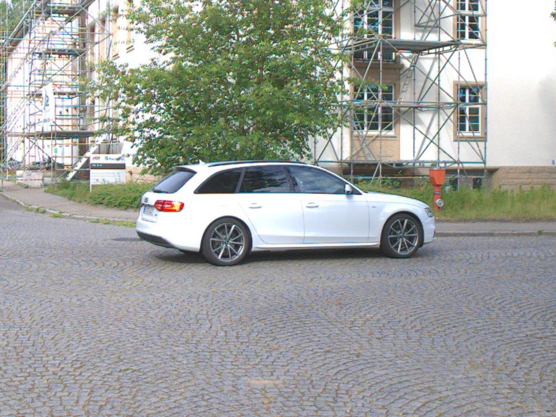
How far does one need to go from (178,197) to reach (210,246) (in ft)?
2.67

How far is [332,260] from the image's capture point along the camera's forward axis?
12.9 m

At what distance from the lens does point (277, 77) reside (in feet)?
91.0

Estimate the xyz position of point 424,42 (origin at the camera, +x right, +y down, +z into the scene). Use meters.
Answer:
(5.16, -5.60, 31.57)

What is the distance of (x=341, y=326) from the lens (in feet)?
27.0

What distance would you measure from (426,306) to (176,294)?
269cm

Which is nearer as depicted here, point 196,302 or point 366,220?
point 196,302

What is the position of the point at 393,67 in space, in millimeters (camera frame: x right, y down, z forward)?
(4425, -5178, 34395)

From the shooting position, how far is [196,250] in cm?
1230

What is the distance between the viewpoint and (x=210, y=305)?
9189 millimetres

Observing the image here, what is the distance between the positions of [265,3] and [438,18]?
9877 millimetres

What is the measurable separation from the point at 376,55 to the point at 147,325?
89.9 ft

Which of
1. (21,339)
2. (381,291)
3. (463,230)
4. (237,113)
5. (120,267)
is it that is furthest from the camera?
(237,113)

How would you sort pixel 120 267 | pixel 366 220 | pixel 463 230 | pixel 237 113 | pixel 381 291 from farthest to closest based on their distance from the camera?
1. pixel 237 113
2. pixel 463 230
3. pixel 366 220
4. pixel 120 267
5. pixel 381 291

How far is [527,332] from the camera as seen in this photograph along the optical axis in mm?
8261

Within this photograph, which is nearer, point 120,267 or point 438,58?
point 120,267

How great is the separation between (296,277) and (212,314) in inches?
109

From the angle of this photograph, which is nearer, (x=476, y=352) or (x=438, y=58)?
(x=476, y=352)

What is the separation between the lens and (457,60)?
35.5 m

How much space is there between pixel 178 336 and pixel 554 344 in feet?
10.5

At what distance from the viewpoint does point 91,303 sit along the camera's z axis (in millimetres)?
9041

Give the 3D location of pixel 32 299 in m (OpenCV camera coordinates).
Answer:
(-2.55, 0.91, 9.17)

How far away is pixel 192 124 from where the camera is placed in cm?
2654
